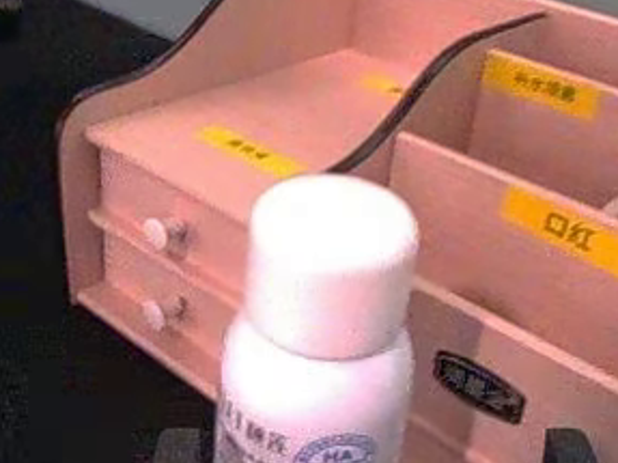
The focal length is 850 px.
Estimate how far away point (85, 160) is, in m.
0.343
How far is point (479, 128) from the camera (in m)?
0.359
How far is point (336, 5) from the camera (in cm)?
43.6
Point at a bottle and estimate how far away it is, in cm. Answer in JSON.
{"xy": [306, 405], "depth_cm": 17.4}
